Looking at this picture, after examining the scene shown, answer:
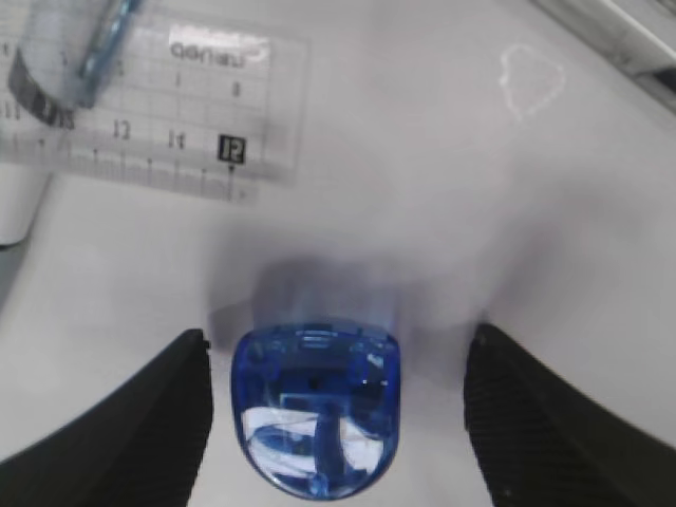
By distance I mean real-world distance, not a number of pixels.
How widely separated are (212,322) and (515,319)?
0.071m

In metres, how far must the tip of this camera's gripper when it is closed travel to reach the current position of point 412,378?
0.022

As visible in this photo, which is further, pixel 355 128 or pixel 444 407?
pixel 444 407

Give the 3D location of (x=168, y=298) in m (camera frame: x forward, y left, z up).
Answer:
(0.123, 0.041, -0.015)

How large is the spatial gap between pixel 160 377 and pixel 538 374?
2.66 inches

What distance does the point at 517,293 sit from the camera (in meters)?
0.114

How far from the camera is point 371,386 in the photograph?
110 mm

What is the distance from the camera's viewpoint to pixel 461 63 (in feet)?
0.313

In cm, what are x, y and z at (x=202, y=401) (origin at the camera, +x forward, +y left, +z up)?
(11.1, 2.9, -3.6)

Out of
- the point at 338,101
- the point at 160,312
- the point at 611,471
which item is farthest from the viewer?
the point at 160,312

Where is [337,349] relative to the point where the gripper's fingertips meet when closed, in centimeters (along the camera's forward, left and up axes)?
(-1.1, -0.1, 0.1)

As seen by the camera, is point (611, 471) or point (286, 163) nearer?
point (611, 471)

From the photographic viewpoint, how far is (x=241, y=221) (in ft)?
0.370

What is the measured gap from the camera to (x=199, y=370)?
0.109 meters

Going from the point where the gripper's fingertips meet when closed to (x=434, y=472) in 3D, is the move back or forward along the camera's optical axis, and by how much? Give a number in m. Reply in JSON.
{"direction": "forward", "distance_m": 0.019}

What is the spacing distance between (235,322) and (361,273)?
3.4 centimetres

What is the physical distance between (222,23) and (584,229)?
82 millimetres

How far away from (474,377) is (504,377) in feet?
0.054

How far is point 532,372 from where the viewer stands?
0.094 m

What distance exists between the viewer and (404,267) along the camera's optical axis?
4.49 inches

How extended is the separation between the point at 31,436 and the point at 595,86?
6.55 inches

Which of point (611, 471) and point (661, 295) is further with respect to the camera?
point (661, 295)

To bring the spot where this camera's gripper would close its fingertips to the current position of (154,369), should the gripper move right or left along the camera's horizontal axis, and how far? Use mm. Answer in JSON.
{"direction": "left", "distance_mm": 33}

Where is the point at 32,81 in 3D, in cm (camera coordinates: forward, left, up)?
(9.4, 5.5, 2.7)

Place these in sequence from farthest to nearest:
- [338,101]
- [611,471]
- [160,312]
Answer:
[160,312]
[338,101]
[611,471]

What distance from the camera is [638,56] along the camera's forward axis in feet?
0.279

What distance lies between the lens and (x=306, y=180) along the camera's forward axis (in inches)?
4.23
